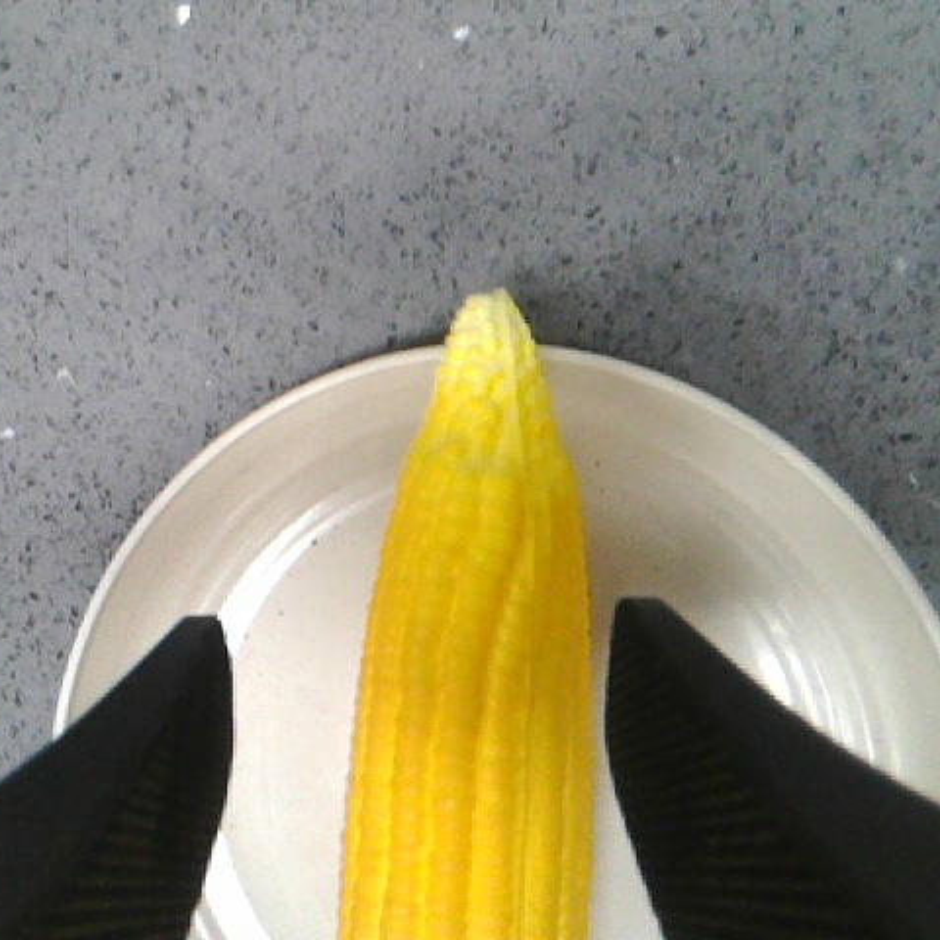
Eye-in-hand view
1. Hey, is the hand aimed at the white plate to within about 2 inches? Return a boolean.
false
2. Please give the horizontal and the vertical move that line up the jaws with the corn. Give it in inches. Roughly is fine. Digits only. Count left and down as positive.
(+0, +2)
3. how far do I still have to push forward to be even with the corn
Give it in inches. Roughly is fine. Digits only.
1
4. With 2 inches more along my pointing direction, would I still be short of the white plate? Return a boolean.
true
